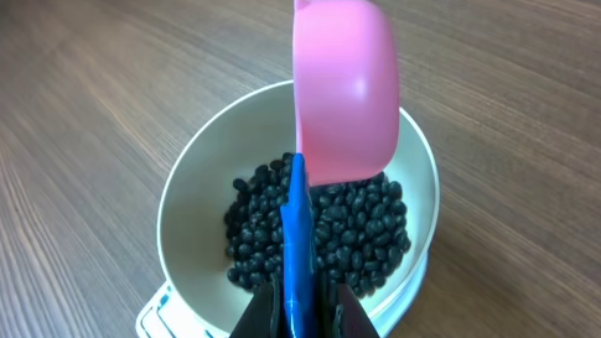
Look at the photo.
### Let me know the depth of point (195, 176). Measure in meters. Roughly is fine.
Around 0.28 meters.

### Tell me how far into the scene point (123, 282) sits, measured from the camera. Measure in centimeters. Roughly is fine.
The depth is 36 centimeters.

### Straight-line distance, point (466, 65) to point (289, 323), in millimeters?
The distance is about 342 millimeters.

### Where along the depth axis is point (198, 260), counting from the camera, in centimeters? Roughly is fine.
Looks like 26 centimeters.

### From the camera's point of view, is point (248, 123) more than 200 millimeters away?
Yes.

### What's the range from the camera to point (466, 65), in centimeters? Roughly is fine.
Roughly 36 centimeters from the viewpoint.

